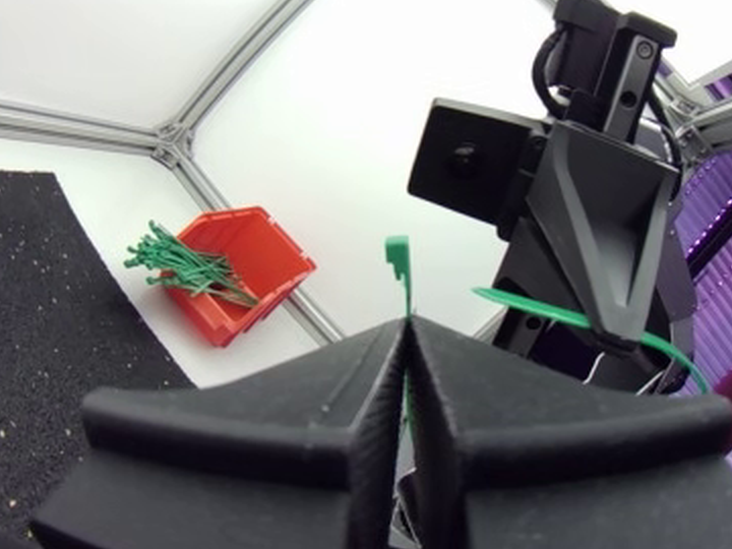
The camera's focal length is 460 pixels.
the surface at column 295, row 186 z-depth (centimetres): 86.1
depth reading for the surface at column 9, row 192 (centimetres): 43.1
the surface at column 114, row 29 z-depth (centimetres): 55.4
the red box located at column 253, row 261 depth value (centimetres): 76.1
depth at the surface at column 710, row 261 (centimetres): 217.1
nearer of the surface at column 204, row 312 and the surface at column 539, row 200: surface at column 539, row 200
